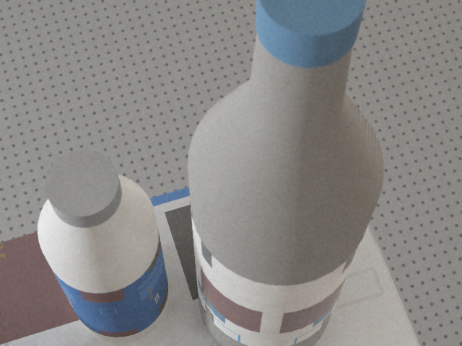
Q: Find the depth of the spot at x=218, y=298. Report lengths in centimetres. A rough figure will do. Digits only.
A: 43
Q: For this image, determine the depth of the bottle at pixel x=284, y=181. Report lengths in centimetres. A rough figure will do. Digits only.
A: 31
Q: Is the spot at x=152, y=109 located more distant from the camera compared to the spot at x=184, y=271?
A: Yes.
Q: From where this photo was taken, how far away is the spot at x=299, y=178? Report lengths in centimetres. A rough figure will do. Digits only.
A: 31
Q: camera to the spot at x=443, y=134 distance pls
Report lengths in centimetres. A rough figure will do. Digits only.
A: 160
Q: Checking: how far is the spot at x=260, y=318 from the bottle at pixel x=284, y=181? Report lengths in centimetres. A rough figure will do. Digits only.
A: 13
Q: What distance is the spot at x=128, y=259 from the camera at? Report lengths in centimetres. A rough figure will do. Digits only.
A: 41
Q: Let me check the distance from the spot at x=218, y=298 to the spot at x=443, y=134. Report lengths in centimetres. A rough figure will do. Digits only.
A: 124
